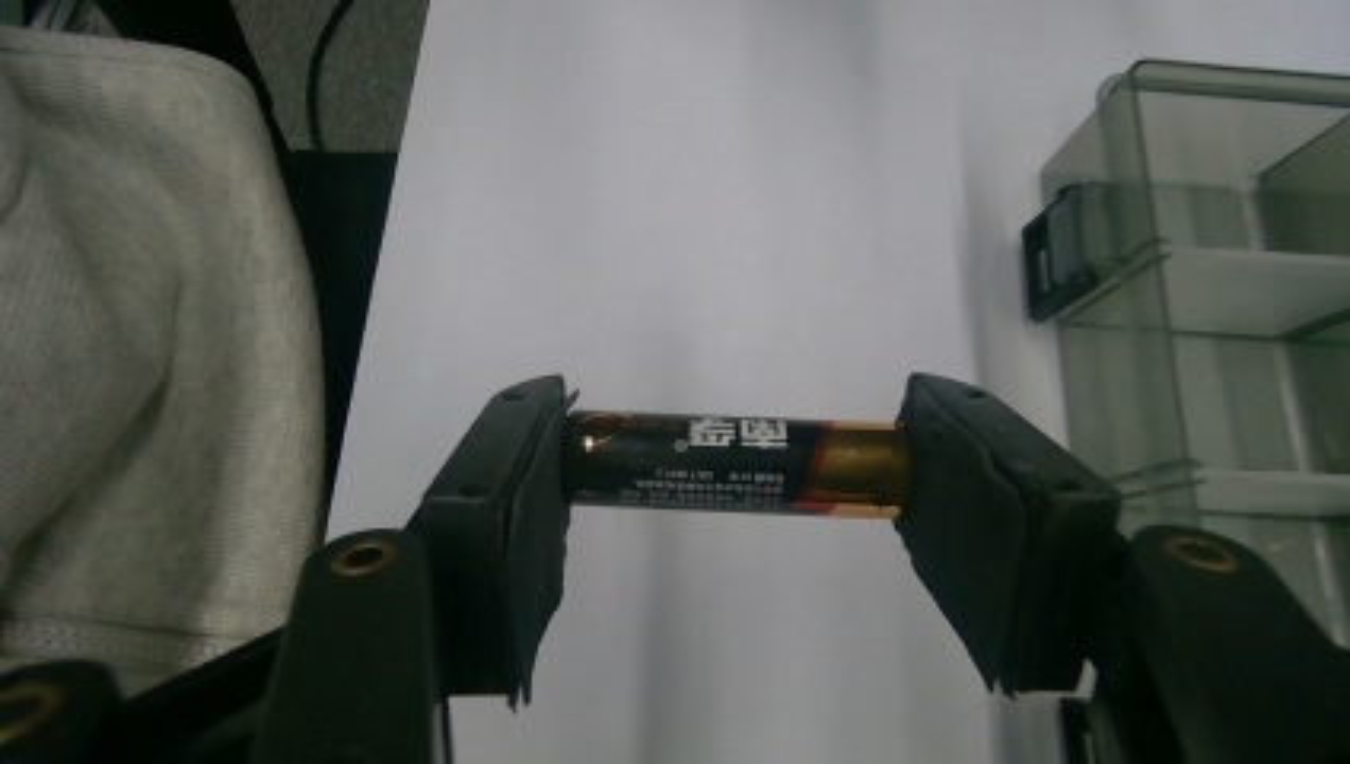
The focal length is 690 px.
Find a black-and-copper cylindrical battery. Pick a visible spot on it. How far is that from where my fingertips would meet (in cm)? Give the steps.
Where the fingertips would meet: at (728, 435), depth ≈ 11.2 cm
Black-and-copper cylindrical battery: at (647, 459), depth ≈ 8.5 cm
Forward = object depth - fingertip depth = 8.5 - 11.2 = -2.7 cm
Right of the fingertips ≈ -1.2 cm
Down from the fingertips ≈ 0.1 cm
Total distance = √(forward² + right² + down²) = √((-2.7)² + (-1.2)² + 0.1²) = 3.0 cm
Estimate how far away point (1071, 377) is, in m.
0.177
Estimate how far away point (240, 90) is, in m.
0.243
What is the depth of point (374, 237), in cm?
28.9
